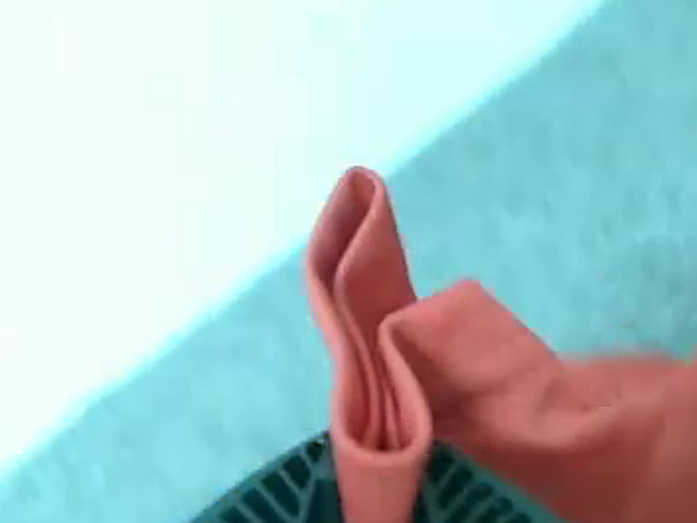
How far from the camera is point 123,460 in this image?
55.2 centimetres

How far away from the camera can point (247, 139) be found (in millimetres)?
545

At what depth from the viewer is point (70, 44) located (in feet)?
1.557

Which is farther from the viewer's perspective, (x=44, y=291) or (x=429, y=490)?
(x=44, y=291)

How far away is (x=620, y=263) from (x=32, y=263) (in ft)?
1.091

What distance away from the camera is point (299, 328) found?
0.555m

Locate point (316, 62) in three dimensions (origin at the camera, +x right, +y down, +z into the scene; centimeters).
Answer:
(-1.8, -11.7, 53.5)

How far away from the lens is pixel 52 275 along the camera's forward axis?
0.540 meters

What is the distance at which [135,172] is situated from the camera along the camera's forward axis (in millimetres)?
528

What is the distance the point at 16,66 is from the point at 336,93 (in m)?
0.178

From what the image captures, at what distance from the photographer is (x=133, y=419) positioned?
57.1cm

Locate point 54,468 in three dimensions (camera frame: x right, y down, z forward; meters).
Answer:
(-0.184, 0.131, 0.577)

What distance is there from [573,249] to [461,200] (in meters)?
0.091

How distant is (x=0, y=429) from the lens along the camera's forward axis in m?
0.577

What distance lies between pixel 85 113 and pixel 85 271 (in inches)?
3.89

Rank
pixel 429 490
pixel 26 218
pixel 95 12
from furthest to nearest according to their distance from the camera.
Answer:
pixel 26 218 → pixel 95 12 → pixel 429 490

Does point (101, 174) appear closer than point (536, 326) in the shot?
No
